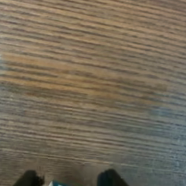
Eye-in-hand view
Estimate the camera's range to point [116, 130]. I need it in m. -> Around 0.127 meters.
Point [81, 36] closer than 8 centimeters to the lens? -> Nope
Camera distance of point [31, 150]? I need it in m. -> The depth is 0.117 meters.
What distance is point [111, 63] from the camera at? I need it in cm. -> That's 12.8 centimeters.
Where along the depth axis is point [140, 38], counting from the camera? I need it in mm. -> Estimated at 132 millimeters.
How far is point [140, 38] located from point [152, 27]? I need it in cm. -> About 0.9 centimeters.
